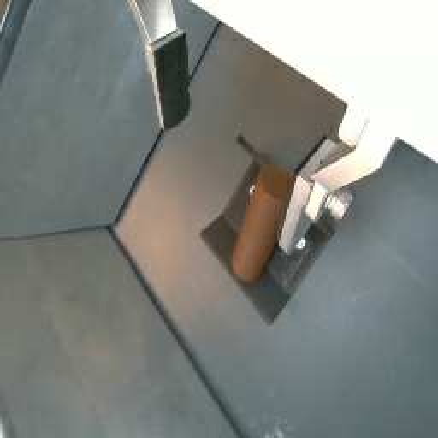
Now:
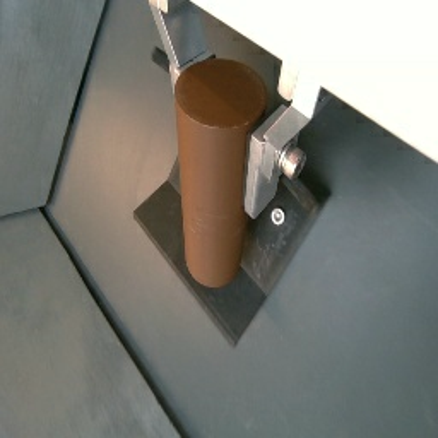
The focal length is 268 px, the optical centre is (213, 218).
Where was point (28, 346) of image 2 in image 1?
[100, 328]
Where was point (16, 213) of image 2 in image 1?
[88, 227]
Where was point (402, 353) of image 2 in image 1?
[376, 333]
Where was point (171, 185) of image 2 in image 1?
[225, 217]
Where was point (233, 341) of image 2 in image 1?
[268, 323]
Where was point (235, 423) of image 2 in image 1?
[261, 392]
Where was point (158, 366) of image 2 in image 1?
[200, 352]
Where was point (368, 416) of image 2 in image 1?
[355, 377]
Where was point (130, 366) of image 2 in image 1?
[179, 351]
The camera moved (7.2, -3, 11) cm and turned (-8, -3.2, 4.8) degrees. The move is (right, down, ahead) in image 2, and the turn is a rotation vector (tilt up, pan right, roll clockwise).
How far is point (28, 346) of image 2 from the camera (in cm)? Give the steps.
In image 1: (100, 328)
Lens distortion: small, but non-square pixels can throw off triangulation
Depth by eye ≈ 29.0 cm
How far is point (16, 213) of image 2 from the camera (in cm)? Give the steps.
In image 1: (88, 227)
Lens distortion: small
Corrected for the turn = (88, 227) rotated by (8, 3.2, -4.8) degrees = (105, 199)
Shift in x = 105 − 16 = 89 px
Pixels from centre = 105 − 213 = -108 px
Depth = (focal length × move right − pixels from centre × move ahead) / shift = (268 × 7.2 − (-108) × 11) / 89 = (1929.6 − (-1188)) / 89 = 3117.6 / 89 = 35.0 cm
